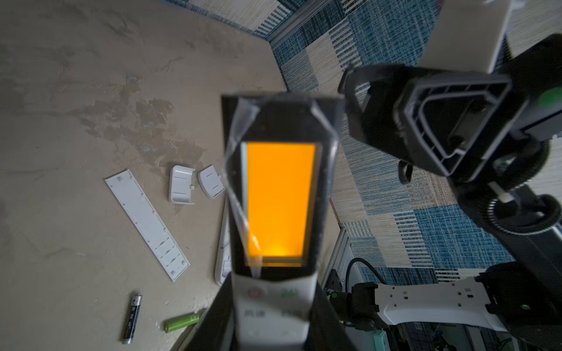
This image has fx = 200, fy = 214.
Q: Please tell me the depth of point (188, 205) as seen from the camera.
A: 31.2cm
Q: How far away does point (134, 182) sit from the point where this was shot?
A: 26.1cm
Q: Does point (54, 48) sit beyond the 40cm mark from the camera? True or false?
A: False
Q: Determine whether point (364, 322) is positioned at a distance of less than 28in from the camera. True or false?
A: True
